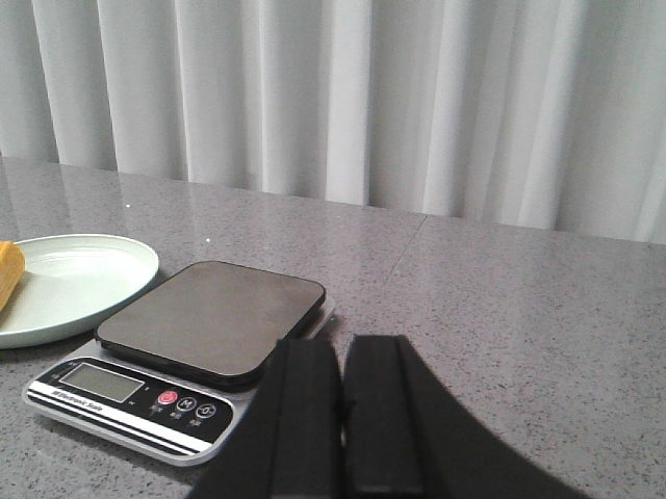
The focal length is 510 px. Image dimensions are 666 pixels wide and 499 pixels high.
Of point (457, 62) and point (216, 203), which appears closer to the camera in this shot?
point (457, 62)

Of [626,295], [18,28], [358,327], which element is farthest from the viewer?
[18,28]

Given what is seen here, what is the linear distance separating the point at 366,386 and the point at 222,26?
788mm

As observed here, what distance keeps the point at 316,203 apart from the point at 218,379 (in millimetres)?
448

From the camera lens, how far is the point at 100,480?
29.8cm

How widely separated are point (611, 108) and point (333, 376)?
66.7cm

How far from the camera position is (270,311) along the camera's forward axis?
399 millimetres

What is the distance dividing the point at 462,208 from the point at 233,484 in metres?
0.705

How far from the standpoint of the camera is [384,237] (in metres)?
0.641

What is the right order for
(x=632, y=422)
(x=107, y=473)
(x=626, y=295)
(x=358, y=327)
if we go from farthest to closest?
(x=626, y=295), (x=358, y=327), (x=632, y=422), (x=107, y=473)

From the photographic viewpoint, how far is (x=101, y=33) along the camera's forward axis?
824 millimetres

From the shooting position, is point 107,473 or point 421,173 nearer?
point 107,473

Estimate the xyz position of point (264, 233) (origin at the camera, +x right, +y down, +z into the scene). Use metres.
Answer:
(-0.082, -0.005, 0.644)

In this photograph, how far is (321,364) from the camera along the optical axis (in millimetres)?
96

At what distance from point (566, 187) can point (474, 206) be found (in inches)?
4.73

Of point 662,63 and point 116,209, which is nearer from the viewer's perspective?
point 662,63

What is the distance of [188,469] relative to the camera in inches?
12.05

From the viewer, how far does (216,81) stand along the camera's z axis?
31.95 inches

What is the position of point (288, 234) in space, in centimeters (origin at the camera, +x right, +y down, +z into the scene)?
(-5.2, -0.4, 64.3)

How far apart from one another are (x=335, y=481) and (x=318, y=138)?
753 mm

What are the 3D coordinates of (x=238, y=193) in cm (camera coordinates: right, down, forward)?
(-13.9, -6.7, 78.2)

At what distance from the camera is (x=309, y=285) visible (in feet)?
1.439

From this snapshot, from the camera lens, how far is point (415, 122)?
726 mm
